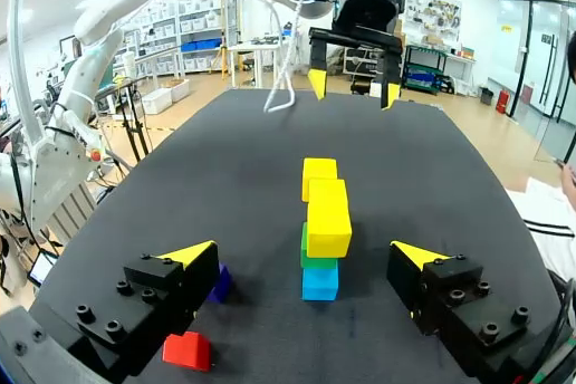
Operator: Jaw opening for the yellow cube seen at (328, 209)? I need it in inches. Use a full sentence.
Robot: In reality, the yellow cube seen at (328, 209) is 1.2in wide.
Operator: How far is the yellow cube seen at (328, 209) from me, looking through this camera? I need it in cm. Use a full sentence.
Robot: From where the picture was taken, the yellow cube seen at (328, 209) is about 17.2cm away.
